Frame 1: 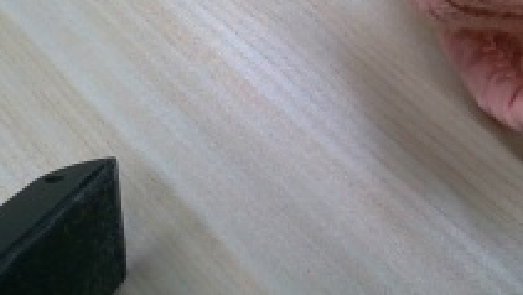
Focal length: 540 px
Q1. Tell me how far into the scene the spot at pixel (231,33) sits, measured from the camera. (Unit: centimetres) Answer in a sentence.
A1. The range from the camera to the spot at pixel (231,33) is 12.5 centimeters.

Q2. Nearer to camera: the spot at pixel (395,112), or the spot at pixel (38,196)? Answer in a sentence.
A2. Between the spot at pixel (38,196) and the spot at pixel (395,112), the nearer to the camera turns out to be the spot at pixel (38,196).

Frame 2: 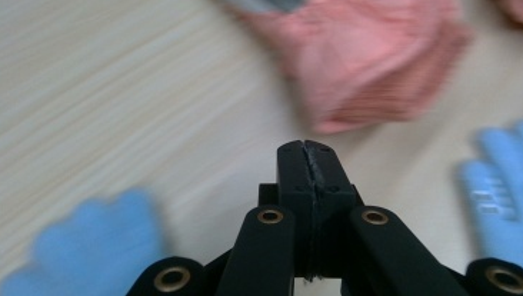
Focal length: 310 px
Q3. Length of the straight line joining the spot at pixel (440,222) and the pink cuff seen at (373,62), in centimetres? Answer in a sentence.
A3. The pink cuff seen at (373,62) lies at a distance from the spot at pixel (440,222) of about 8.6 centimeters.

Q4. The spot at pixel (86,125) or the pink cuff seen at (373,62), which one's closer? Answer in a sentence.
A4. Between the spot at pixel (86,125) and the pink cuff seen at (373,62), the nearer to the camera turns out to be the pink cuff seen at (373,62).

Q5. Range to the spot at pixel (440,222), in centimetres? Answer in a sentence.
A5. The z-distance from the camera to the spot at pixel (440,222) is 15.0 centimeters.

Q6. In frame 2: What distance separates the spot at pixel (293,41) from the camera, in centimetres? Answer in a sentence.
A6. The spot at pixel (293,41) has a depth from the camera of 16.1 centimeters.

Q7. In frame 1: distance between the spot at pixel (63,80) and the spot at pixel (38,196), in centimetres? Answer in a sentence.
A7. The estimated distance from the spot at pixel (38,196) to the spot at pixel (63,80) is 6.0 centimeters.

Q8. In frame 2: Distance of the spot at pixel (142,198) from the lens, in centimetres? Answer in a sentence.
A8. The range from the camera to the spot at pixel (142,198) is 16.0 centimeters.

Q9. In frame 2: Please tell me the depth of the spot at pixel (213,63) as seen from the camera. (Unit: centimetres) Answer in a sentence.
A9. The range from the camera to the spot at pixel (213,63) is 19.9 centimeters.

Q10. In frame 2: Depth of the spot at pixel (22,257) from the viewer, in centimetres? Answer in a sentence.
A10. The distance from the camera to the spot at pixel (22,257) comes out to 15.0 centimeters.

